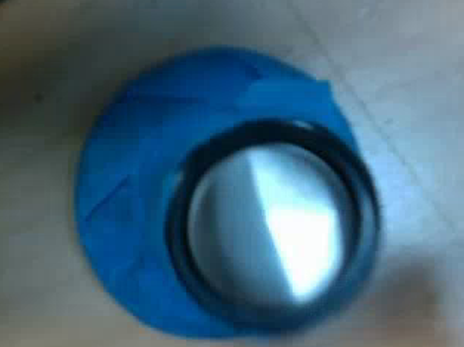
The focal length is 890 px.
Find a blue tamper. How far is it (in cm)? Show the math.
Position in the image: (148, 200)
Edges: (160, 65), (282, 334)
Apparent size = √((282 − 160)² + (334 − 65)²) = 295 px
Physical size ≈ 5.1 cm
Distance = focal length × physical size ÷ apparent size = 890 × 5.1 ÷ 295 = 15.4 cm
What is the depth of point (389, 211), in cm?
17.0
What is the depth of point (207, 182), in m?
0.147
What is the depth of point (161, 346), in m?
0.166
